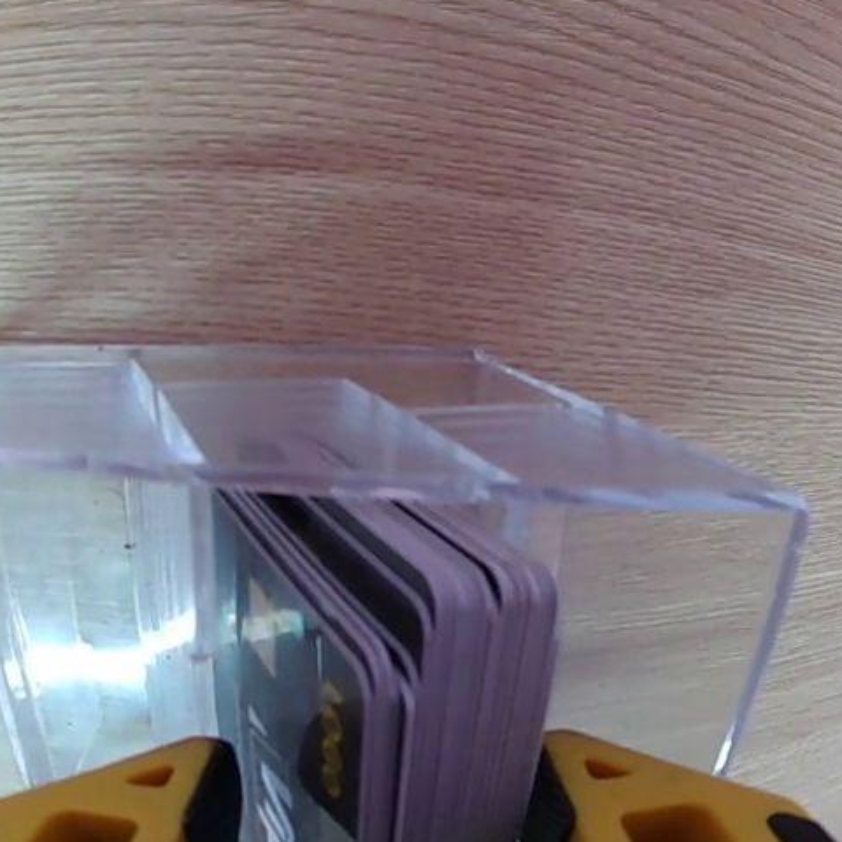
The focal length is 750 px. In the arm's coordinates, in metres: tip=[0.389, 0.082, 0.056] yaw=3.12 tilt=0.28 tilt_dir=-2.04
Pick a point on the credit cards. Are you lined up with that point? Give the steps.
Credit cards: at (416, 676)
Where the gripper would land: (390, 770)
Gap right in the picture ~ 0.000 m
Gap up in the picture ~ 0.029 m
Picture right, in the arm's axes = (cos(yaw), sin(yaw)) = (cos(3.12), sin(3.12)) = (-1.000, 0.022)
Picture up, in the arm's axes = (-sin(yaw), cos(yaw)) = (-0.022, -1.000)
Move = gap right * picture right + gap up * picture up = 0.000 * (-1.000, 0.022) + 0.029 * (-0.022, -1.000) = (-0.001, -0.029) m
Target = tip + move = (0.389, 0.082) + (-0.001, -0.029) = (0.388, 0.053) m
Length of the move = sqrt((-0.001)**2 + (-0.029)**2) = 0.029 m
Lined up (within 0.02 m)? 0.029 >= 0.02, so no
